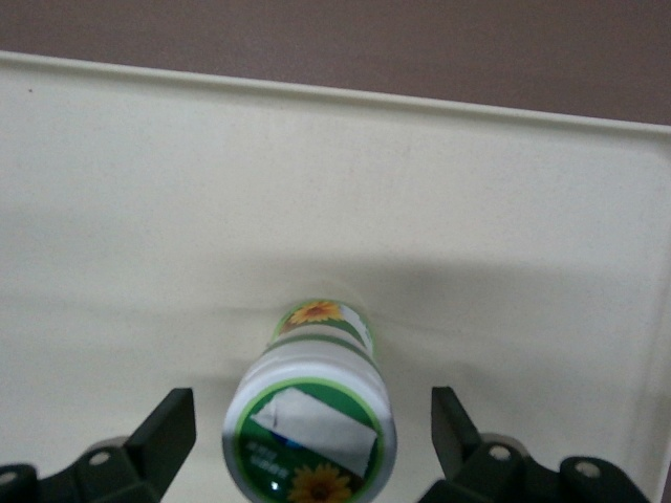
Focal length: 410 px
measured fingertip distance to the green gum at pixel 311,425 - 1.4 inches
